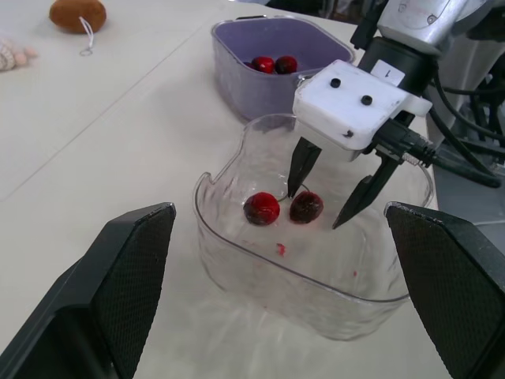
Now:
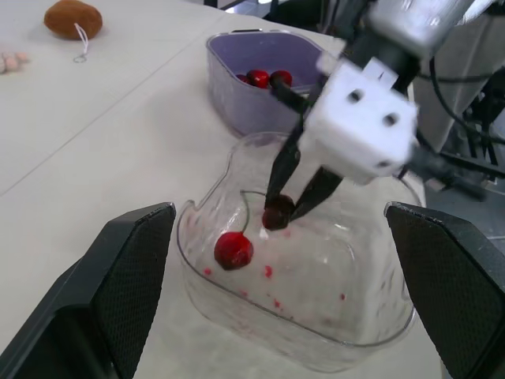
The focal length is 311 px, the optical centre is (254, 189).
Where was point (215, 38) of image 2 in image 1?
[220, 25]
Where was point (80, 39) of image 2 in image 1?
[85, 33]
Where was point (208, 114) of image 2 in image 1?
[216, 102]
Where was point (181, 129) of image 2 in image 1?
[190, 117]
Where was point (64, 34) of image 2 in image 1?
[69, 28]
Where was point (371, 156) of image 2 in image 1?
moved
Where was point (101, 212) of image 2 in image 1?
[116, 199]
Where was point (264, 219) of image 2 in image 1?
moved
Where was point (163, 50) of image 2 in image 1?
[168, 40]
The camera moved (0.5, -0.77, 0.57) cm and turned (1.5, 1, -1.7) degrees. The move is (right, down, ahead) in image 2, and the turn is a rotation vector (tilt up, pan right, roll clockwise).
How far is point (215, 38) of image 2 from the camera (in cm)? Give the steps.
In image 1: (220, 25)
Lens distortion: small
Corrected for the turn = (220, 25) rotated by (-1.5, -1, 1.7) degrees = (220, 34)
Disparity in x = 220 − 215 = 5 px, too small to triangulate
Depth ≈ 38.3 cm
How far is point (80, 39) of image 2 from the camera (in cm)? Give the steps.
In image 1: (85, 33)
Lens distortion: small
Corrected for the turn = (85, 33) rotated by (-1.5, -1, 1.7) degrees = (85, 37)
Disparity in x = 85 − 80 = 5 px, too small to triangulate
Depth ≈ 48.6 cm
